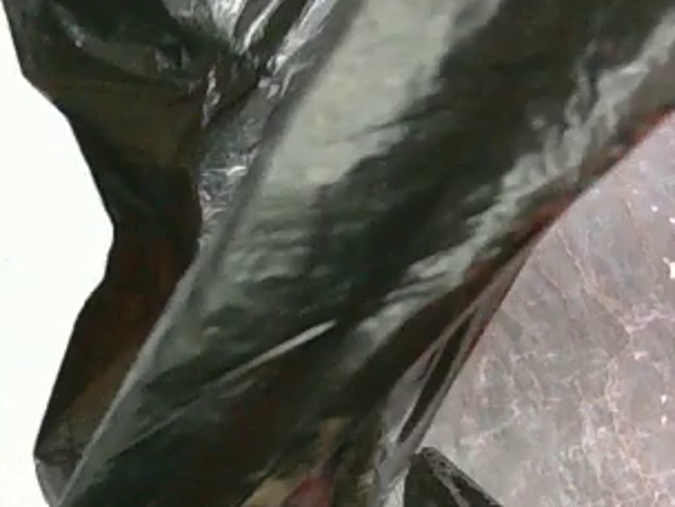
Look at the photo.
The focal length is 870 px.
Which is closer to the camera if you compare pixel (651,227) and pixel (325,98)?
pixel (325,98)
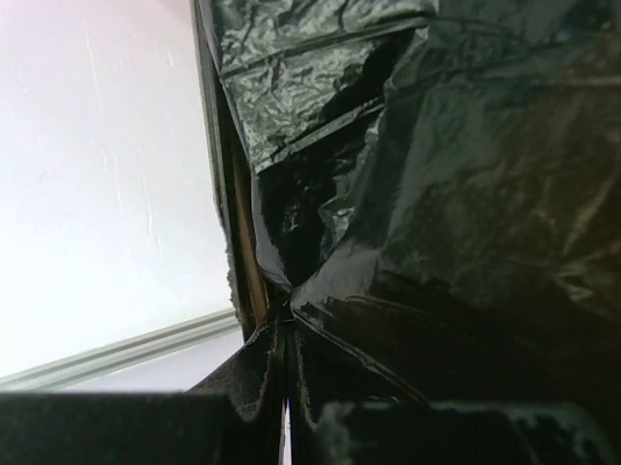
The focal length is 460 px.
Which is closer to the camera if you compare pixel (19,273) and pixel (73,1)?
pixel (73,1)
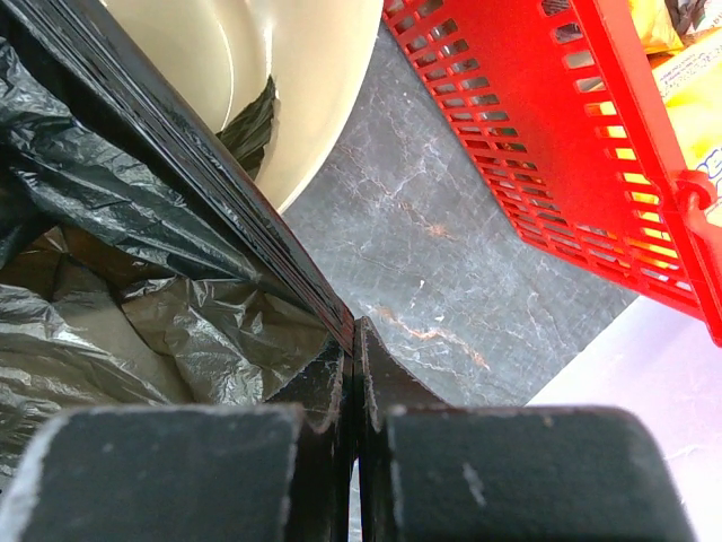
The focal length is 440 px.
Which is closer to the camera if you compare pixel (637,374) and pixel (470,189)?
pixel (470,189)
